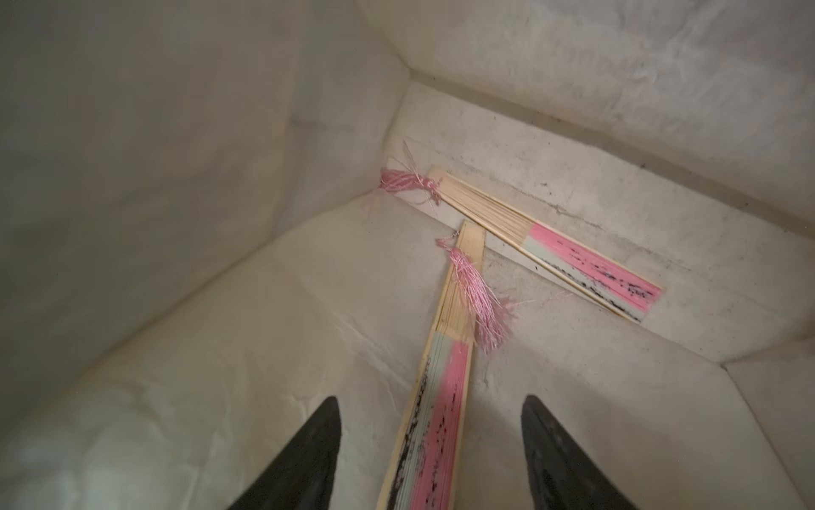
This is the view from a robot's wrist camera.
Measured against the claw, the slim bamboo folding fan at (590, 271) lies right.
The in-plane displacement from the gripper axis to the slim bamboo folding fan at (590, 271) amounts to 13.7 centimeters right and 3.1 centimeters down.
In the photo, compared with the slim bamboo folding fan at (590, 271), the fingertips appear lower.
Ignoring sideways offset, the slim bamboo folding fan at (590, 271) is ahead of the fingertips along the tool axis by 14.1 centimeters.
